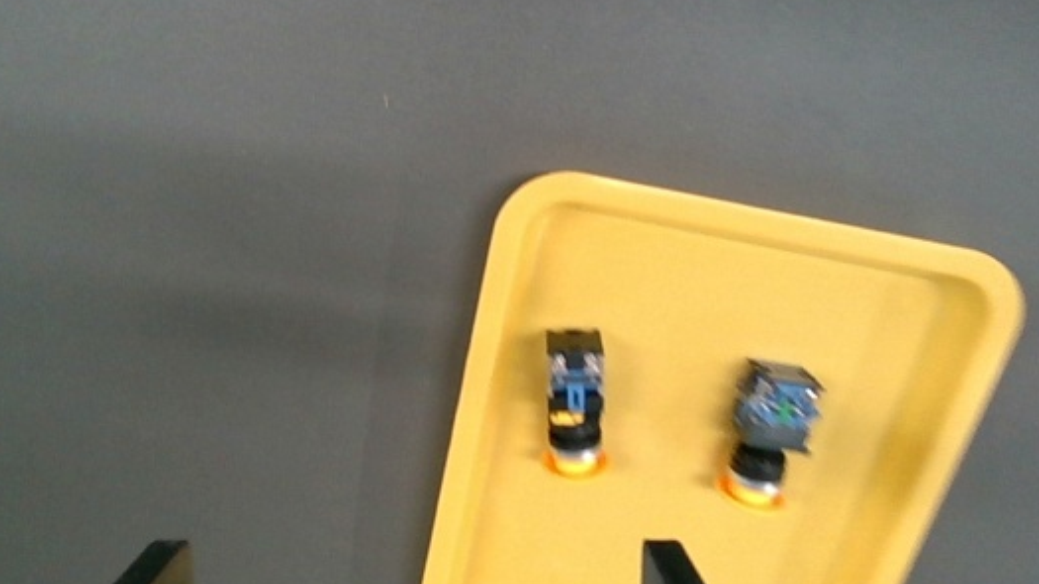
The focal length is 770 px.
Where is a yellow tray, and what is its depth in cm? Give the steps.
Pixel: (695, 286)
Opposite edges: (455, 419), (933, 514)
Size in the image = sqrt((933 - 455)**2 + (514 - 419)**2) = 487 px
Physical size ~ 26.4 cm
Distance = focal length * physical size / size in the image = 770 * 26.4 / 487 = 41.7 cm
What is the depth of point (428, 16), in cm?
37.8
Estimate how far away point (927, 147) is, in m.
0.378
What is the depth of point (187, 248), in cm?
42.9
